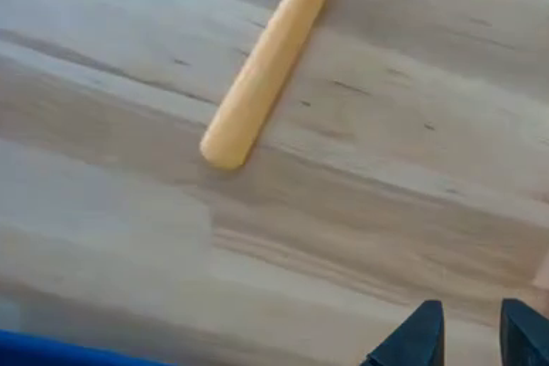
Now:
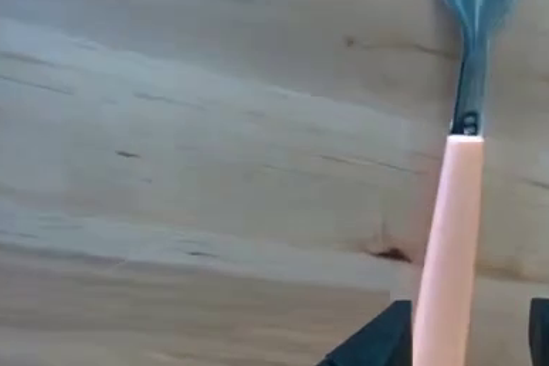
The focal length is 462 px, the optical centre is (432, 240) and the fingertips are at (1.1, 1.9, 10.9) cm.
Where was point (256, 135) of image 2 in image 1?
[501, 123]
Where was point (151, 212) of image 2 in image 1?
[432, 162]
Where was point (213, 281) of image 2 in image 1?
[455, 210]
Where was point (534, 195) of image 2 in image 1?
out of view
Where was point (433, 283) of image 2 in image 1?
out of view
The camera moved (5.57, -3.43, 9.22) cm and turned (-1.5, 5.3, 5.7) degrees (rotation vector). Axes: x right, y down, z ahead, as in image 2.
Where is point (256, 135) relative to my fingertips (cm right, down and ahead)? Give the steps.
Same point in image 1: (501, 123)
Lens distortion: small
Corrected for the turn = (501, 123) rotated by (1.5, -5.3, -5.7) degrees = (446, 107)
Parallax in x = 446 - 256 = 190 px
Pixels from centre = 446 - 432 = 14 px
Depth = (focal length × move right - pixels from centre × move ahead) / parallax = (462 × 5.57 - 14 × 9.22) / 190 = (2573.34 - 129.08) / 190 = 2444.26 / 190 = 12.9 cm
Right of the camera = (x - centre x) × depth / focal length = (256 - 432) × 12.9 / 462 = -4.9 cm
Down from the camera = (y - centre y) × depth / focal length = (135 - 240) × 12.9 / 462 = -2.9 cm
Offset = (right, down, depth) - fingertips = (-4.9, -2.9, 12.9) - (1.1, 1.9, 10.9) = (-6.0, -4.8, 2.0) cm
Would the fingertips close on that exact spot? no
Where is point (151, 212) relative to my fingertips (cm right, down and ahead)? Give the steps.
Same point in image 1: (432, 162)
Lens distortion: small
Corrected for the turn = (432, 162) rotated by (1.5, -5.3, -5.7) degrees = (381, 152)
Parallax in x = 381 - 151 = 230 px
Pixels from centre = 381 - 432 = -51 px
Depth = (focal length × move right - pixels from centre × move ahead) / parallax = (462 × 5.57 - (-51) × 9.22) / 230 = (2573.34 - (-470.22)) / 230 = 3043.56 / 230 = 13.2 cm
Right of the camera = (x - centre x) × depth / focal length = (151 - 432) × 13.2 / 462 = -8.0 cm
Down from the camera = (y - centre y) × depth / focal length = (212 - 240) × 13.2 / 462 = -0.8 cm
Offset = (right, down, depth) - fingertips = (-8.0, -0.8, 13.2) - (1.1, 1.9, 10.9) = (-9.1, -2.7, 2.3) cm
Would the fingertips close on that exact spot? no
